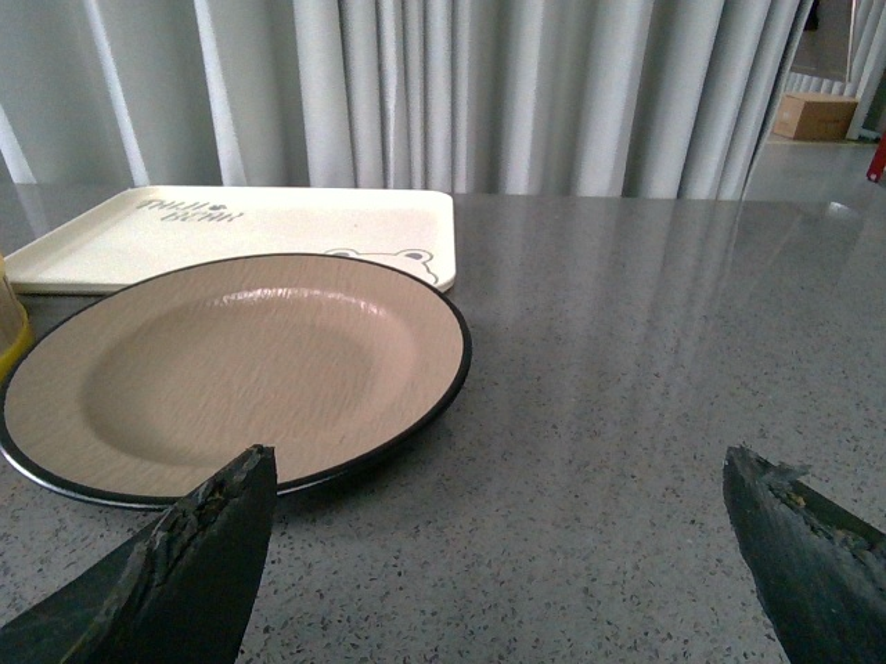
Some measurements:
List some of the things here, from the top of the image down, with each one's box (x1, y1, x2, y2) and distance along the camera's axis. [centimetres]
1. white curtain: [0, 0, 808, 199]; 67.7 cm
2. white tray: [7, 187, 455, 293]; 56.0 cm
3. beige plate: [1, 255, 471, 508]; 28.6 cm
4. yellow cup: [0, 256, 33, 379]; 34.9 cm

